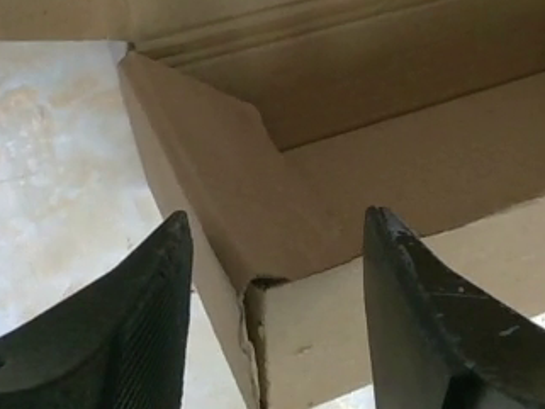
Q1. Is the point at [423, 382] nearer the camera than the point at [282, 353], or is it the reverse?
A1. point at [423, 382]

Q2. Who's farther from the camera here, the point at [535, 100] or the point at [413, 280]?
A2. point at [535, 100]

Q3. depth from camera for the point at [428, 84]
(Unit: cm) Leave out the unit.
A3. 25.9

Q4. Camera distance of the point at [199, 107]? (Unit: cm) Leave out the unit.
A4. 20.2

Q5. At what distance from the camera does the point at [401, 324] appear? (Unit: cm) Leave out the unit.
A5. 9.9

